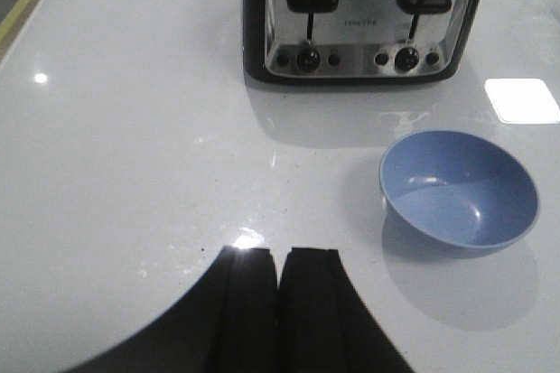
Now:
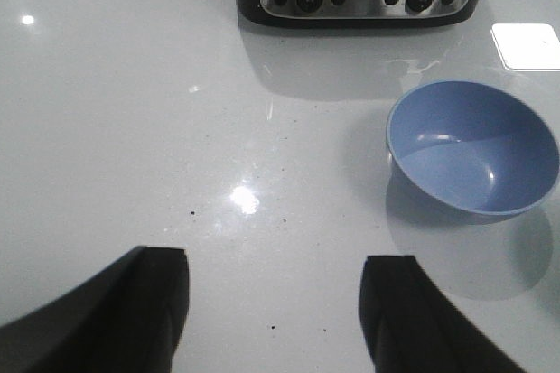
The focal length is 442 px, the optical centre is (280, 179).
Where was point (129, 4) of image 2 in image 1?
[146, 66]
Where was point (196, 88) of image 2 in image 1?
[205, 138]
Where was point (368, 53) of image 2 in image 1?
[363, 107]
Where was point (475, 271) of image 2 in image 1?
[467, 303]
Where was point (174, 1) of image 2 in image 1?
[187, 62]
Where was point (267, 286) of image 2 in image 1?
hidden
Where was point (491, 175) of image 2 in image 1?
[478, 214]
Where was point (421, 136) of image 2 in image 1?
[411, 179]
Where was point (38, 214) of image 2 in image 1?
[59, 252]
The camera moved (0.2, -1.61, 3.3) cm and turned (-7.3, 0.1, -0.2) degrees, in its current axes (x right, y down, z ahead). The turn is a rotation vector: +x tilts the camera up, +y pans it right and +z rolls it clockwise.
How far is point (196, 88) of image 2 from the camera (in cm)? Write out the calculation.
Match in image 1: (205, 138)
Lens distortion: small
With the camera's turn undone = (205, 138) rotated by (7.3, -0.1, 0.2) degrees = (203, 80)
Shift in y = 80 − 88 = -8 px, too small to triangulate
Depth by eye ≈ 45.5 cm
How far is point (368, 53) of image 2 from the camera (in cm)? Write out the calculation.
Match in image 1: (363, 107)
Lens distortion: small
With the camera's turn undone = (363, 107) rotated by (7.3, -0.1, 0.2) degrees = (365, 48)
Shift in y = 48 − 53 = -5 px, too small to triangulate
Depth by eye ≈ 48.9 cm
